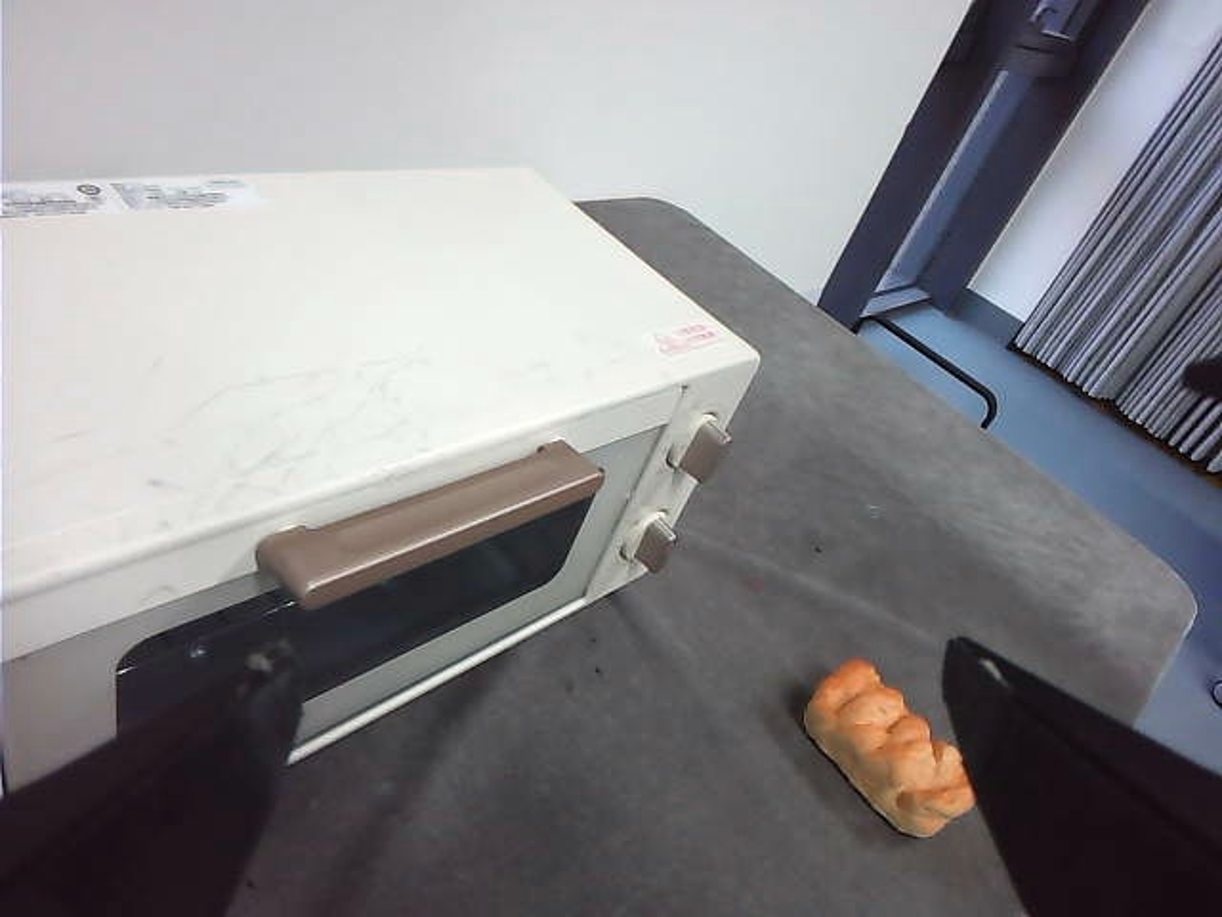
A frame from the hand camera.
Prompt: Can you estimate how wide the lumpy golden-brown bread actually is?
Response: Probably around 6 cm.

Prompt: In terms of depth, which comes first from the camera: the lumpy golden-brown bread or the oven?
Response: The oven, by the look of it.

